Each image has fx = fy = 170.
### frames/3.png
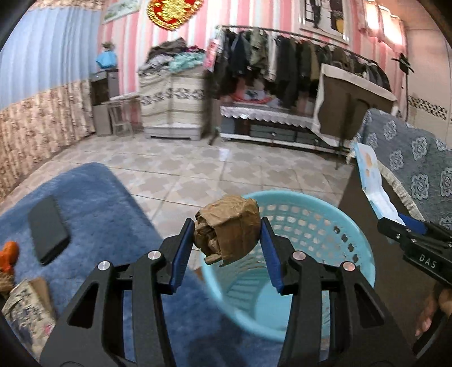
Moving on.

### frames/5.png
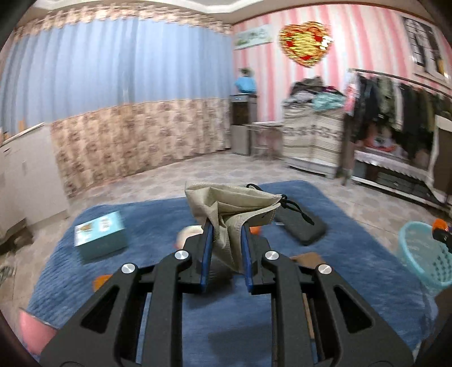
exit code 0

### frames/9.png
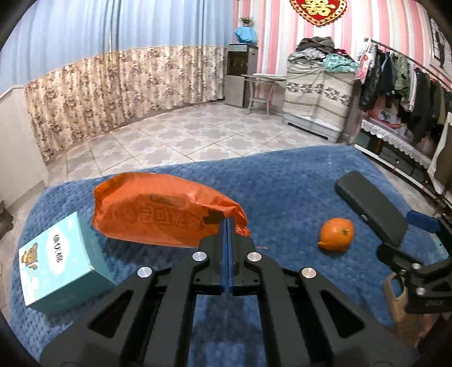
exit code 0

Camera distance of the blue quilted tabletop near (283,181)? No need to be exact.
24 cm.

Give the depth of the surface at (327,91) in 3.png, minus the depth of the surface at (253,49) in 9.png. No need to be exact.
-79 cm.

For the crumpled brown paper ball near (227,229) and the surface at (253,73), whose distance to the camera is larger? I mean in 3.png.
The surface at (253,73).

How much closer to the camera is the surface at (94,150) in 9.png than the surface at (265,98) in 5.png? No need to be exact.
130 cm.

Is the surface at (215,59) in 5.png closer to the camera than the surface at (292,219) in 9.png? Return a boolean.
False

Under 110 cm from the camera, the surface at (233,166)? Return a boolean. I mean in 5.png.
False

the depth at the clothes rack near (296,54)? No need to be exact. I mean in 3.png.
131 cm.

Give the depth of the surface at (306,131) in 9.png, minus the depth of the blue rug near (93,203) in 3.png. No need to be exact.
166 cm.

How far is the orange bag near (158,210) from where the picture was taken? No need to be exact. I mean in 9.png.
12 cm.

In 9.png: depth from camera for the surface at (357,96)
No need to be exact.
134 cm.

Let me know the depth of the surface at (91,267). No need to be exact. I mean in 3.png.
15 cm.

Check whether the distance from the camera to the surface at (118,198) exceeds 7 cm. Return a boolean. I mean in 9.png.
True

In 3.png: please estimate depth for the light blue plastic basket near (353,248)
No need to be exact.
22 cm.

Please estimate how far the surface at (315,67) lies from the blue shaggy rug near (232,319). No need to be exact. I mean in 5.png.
278 cm.

